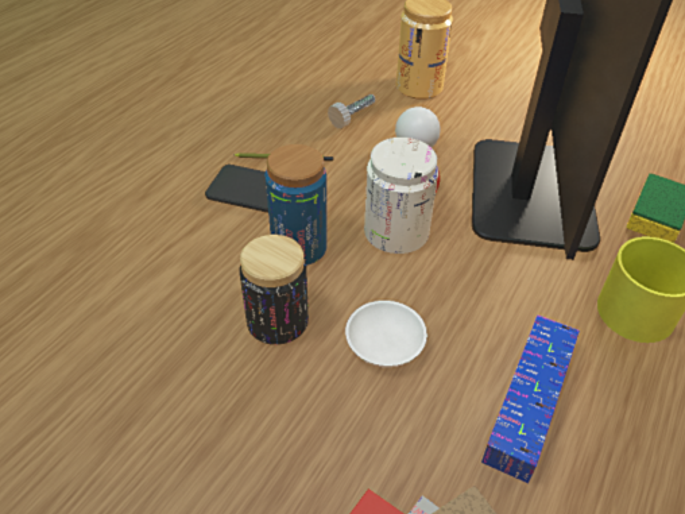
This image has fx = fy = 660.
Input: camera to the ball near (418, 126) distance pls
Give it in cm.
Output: 94
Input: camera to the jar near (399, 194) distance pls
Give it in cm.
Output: 76
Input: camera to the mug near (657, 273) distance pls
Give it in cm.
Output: 78
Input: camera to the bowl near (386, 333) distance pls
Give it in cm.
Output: 75
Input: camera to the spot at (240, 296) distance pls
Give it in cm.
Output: 79
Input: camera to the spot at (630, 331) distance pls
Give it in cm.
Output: 74
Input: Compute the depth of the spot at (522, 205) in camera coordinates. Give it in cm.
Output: 90
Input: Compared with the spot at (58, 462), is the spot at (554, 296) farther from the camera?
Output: Yes
